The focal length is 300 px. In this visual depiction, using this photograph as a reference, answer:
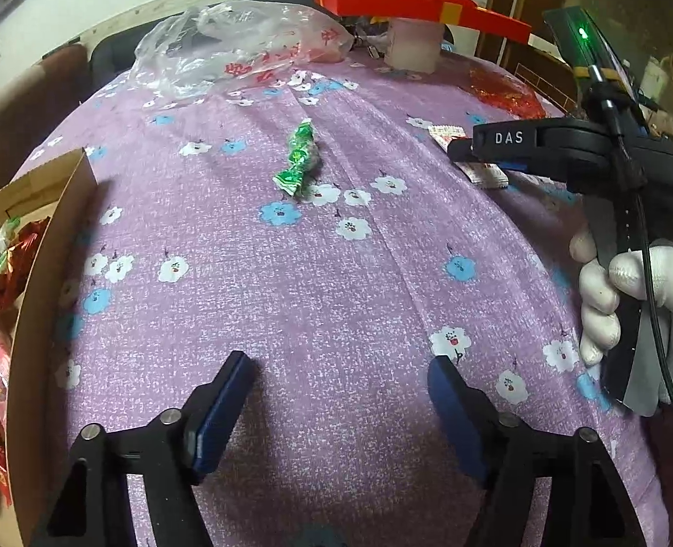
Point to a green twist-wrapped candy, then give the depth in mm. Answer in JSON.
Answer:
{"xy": [299, 161], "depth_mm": 185}

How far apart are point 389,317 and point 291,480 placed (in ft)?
0.28

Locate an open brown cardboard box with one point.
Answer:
[57, 241]

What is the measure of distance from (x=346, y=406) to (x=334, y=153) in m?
0.18

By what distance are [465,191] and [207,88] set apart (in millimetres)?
291

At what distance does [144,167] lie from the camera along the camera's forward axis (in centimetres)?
20.4

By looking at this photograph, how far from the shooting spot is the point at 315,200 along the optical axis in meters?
0.18

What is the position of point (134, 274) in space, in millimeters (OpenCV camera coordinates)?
(-117, -1, 145)

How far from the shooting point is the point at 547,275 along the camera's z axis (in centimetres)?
15.8

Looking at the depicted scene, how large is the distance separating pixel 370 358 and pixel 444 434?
0.05 metres

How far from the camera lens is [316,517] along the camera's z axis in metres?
0.09

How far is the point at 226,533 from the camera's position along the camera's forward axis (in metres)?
0.08

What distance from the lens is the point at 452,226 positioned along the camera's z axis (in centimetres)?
17.8

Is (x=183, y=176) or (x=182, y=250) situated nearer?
(x=182, y=250)

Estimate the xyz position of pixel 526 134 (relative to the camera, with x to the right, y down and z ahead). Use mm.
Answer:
(89, -67, 109)

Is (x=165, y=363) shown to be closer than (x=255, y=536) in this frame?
No

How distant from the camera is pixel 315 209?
0.18 meters

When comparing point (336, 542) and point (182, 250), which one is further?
point (182, 250)

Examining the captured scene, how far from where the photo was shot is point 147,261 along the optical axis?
0.493 ft
